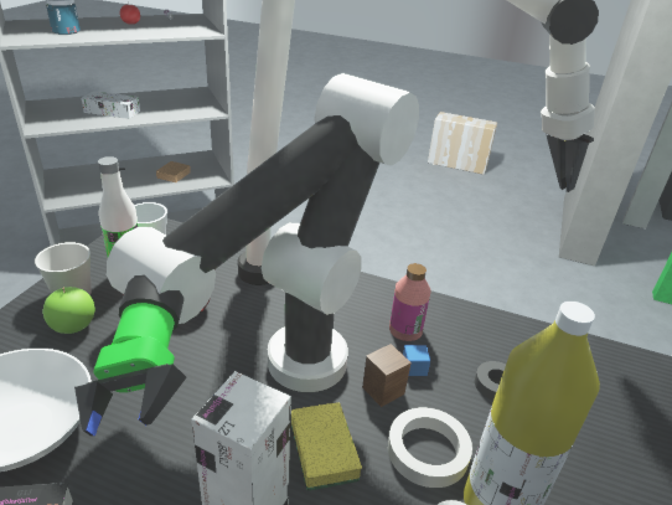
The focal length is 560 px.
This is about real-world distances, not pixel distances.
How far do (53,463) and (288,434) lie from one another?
33.7 centimetres

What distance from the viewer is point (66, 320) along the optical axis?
852mm

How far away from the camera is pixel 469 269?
2.218 m

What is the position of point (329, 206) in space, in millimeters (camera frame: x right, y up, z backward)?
(-9, 58, -720)

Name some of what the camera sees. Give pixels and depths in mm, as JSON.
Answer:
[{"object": "block", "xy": [417, 359], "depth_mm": 850}, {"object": "bowl", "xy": [5, 411], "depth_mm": 755}, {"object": "cup", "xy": [63, 261], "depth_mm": 967}]

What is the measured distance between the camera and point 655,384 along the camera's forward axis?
88.9cm

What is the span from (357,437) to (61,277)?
53.8cm

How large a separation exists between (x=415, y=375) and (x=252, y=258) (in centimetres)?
35.7

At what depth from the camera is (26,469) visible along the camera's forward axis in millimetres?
690

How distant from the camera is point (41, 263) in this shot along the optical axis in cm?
92.8

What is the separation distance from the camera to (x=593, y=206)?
2.170 metres

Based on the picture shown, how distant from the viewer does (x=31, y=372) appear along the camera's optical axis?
0.790 m

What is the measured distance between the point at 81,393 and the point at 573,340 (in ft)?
1.667

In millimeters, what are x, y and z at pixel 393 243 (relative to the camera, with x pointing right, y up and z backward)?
(237, 35, -2337)

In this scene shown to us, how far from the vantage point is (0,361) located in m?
0.776
